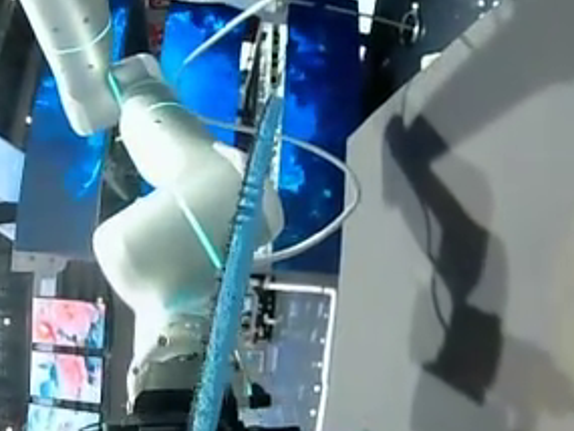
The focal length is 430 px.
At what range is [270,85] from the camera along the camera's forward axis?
2.571 m

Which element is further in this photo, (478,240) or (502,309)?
(478,240)

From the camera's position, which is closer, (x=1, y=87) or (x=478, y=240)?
(x=478, y=240)

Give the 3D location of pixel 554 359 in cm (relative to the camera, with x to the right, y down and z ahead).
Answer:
(24.1, 11.0, 30.8)

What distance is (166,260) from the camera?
0.358 metres

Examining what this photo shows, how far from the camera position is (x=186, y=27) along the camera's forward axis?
2.458m

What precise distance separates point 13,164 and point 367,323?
18.848 feet

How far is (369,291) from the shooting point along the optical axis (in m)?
0.763

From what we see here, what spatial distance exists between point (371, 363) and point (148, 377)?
533mm

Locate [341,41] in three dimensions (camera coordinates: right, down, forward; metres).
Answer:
(0.365, -1.149, 2.610)

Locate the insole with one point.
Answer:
(220,381)

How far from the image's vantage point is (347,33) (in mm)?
2623

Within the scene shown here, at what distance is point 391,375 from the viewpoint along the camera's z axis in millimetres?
617

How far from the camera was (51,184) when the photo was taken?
2250 mm

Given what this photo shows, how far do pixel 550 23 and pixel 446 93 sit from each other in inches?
9.02

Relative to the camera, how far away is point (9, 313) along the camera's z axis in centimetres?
531.1

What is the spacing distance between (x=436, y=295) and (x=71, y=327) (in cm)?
616.2
